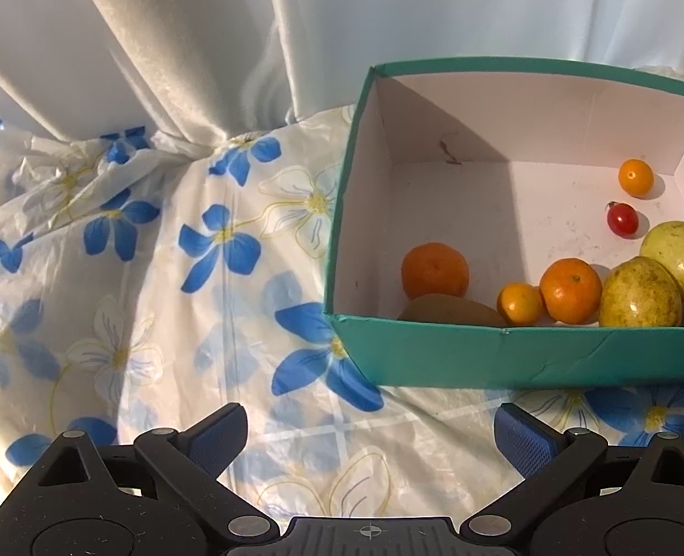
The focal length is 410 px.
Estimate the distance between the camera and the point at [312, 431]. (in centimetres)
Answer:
25.6 cm
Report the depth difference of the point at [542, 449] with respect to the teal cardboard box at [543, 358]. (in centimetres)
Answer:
-8.5 cm
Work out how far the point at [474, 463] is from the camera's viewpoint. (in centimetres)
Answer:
22.0 cm
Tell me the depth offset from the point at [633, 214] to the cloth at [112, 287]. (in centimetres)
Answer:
10.1 cm
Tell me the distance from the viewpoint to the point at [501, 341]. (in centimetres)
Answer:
16.3 cm
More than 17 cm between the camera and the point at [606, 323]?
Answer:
yes
